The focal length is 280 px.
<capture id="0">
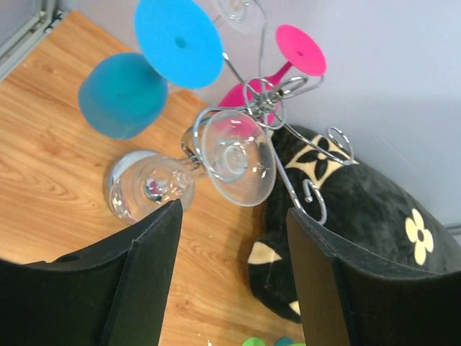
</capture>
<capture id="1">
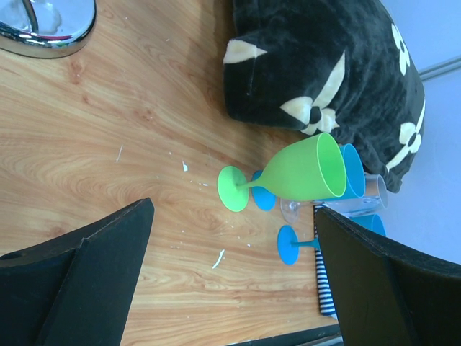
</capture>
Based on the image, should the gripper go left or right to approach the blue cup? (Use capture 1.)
Right.

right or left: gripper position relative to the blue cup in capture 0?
Right.

